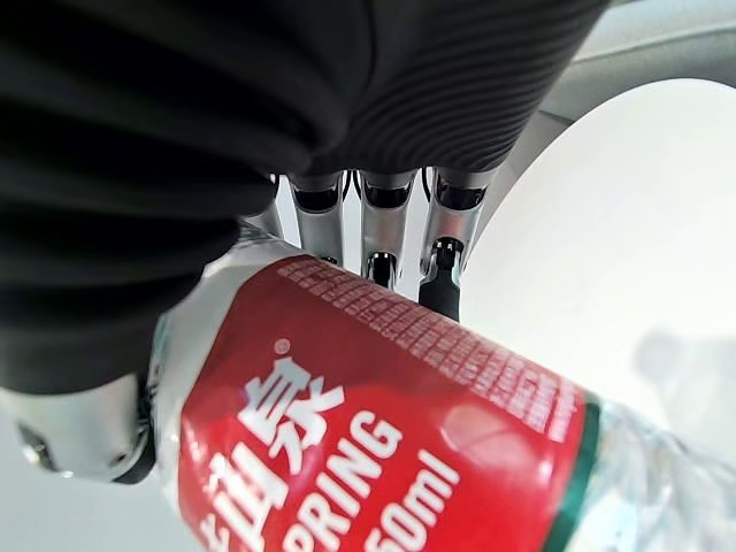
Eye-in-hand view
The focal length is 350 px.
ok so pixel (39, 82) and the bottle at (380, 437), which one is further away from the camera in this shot That would be the bottle at (380, 437).
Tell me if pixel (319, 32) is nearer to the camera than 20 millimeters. no
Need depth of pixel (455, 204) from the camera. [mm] Maybe 121 millimeters.
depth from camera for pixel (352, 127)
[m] 0.065 meters.
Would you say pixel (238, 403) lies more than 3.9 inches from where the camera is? no
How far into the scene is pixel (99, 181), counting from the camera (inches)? Roughly 1.6 inches.
